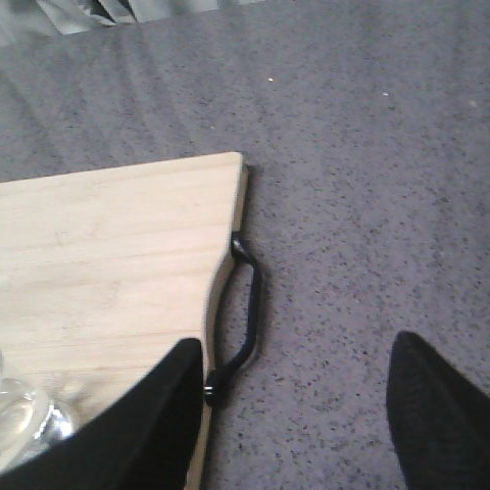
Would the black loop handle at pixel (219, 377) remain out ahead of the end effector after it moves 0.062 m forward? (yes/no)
Yes.
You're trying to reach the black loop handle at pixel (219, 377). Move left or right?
Left.
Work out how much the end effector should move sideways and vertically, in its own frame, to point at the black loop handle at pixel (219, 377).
Left: 0.041 m and down: 0.087 m.
